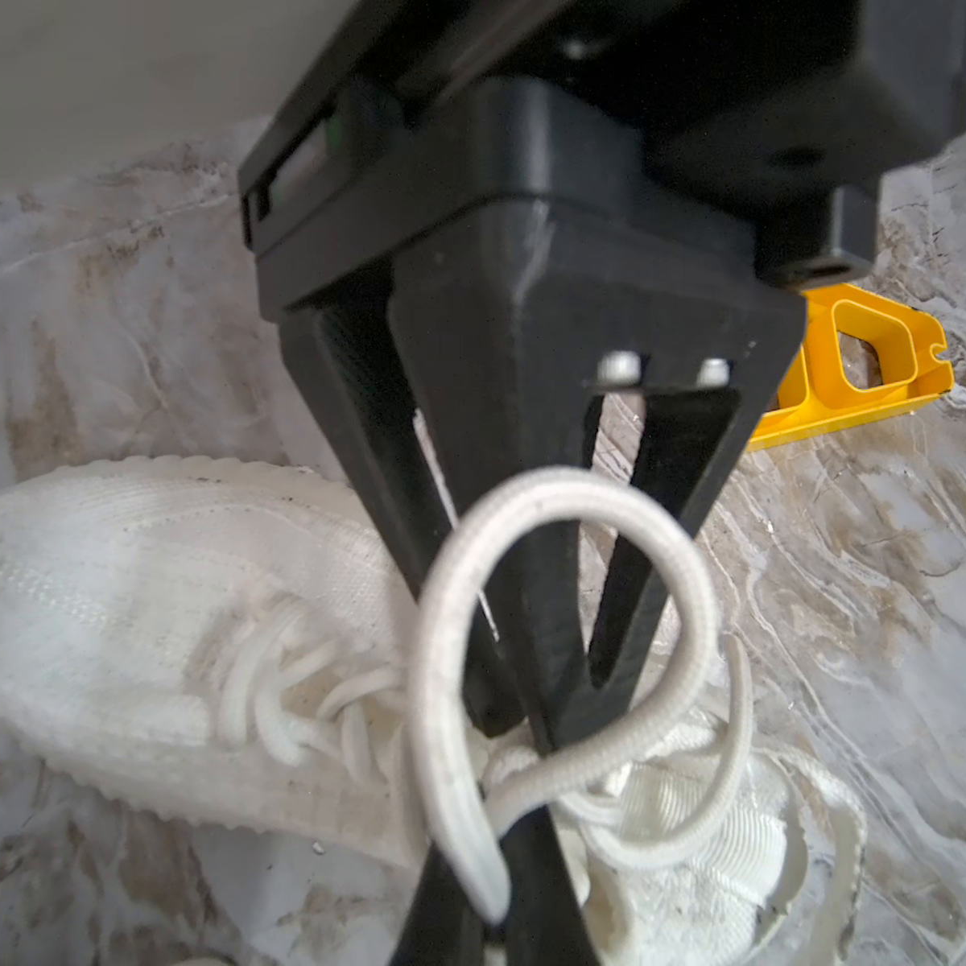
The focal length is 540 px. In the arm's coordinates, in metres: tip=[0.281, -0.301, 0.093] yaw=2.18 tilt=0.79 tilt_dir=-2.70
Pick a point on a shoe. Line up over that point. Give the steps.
Shoe: at (169, 612)
Spot straight below the gripper: (453, 755)
Gap right in the image ~ -0.075 m
Gap up in the image ~ 0.036 m
Image right, in the arm's axes = (cos(yaw), sin(yaw)) = (cos(2.18), sin(2.18)) = (-0.572, 0.820)
Image up, in the arm's axes = (-sin(yaw), cos(yaw)) = (-0.820, -0.572)
Move = gap right * image right + gap up * image up = -0.075 * (-0.572, 0.820) + 0.036 * (-0.820, -0.572) = (0.013, -0.082) m
Goal = tip + move = (0.281, -0.301) + (0.013, -0.082) = (0.294, -0.383) m
Distance to move = sqrt(0.013**2 + (-0.082)**2) = 0.083 m
Already lined up (within 0.02 m)? 0.083 >= 0.02, so no
